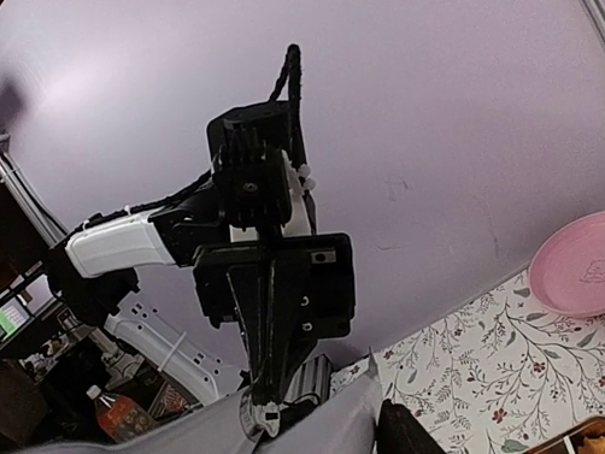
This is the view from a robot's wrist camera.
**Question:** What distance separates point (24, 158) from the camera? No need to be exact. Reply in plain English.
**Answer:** The range from the camera to point (24, 158) is 67 cm.

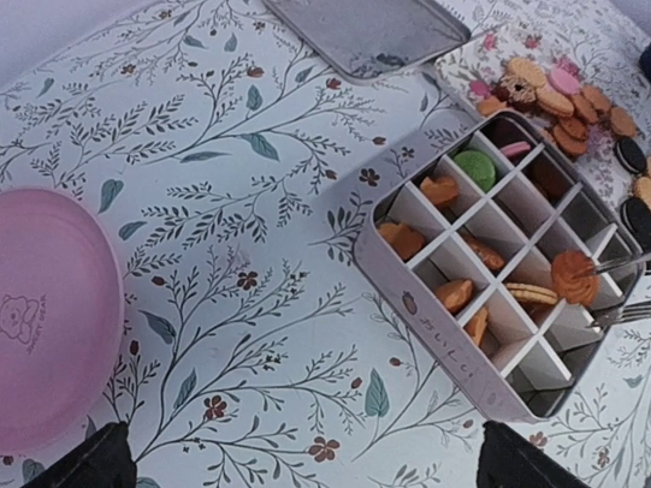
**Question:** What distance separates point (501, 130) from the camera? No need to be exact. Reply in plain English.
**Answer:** The range from the camera to point (501, 130) is 32 cm.

